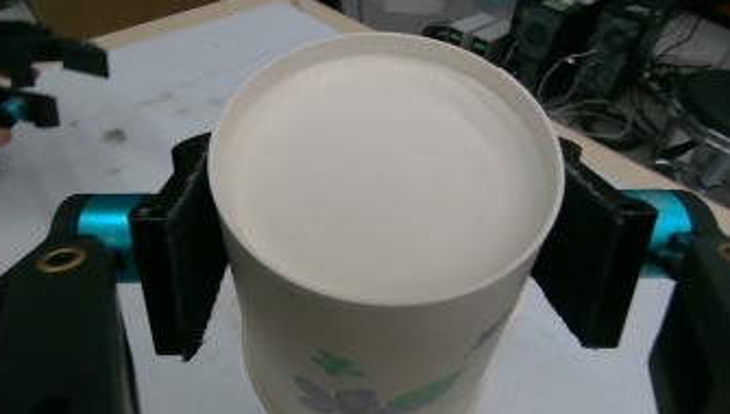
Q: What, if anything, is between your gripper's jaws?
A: A white paper cup with a floral print is between the jaws.
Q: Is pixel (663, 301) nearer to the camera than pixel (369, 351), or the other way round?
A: pixel (369, 351)
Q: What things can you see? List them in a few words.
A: paper cup, gripper jaws, table, cables, stool, electronic equipment
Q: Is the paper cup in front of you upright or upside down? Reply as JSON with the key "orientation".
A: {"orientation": "upside down"}
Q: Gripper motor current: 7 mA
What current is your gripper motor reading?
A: The gripper motor current reads 7 mA.
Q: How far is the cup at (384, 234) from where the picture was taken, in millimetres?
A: 77 millimeters
